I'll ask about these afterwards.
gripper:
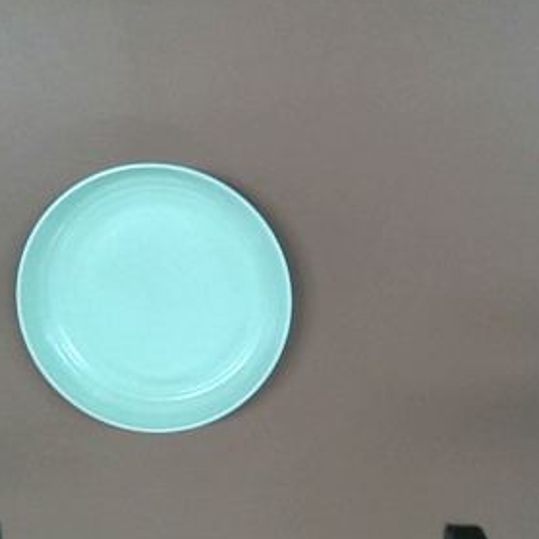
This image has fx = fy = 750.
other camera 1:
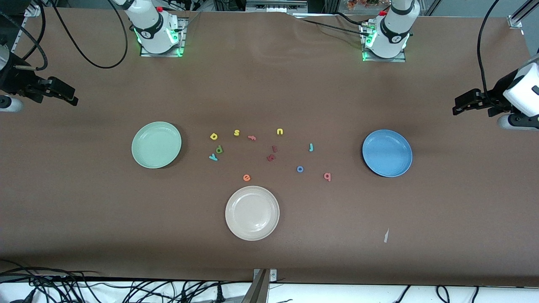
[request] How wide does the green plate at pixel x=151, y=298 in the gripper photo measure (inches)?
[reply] Just about 7.9 in.
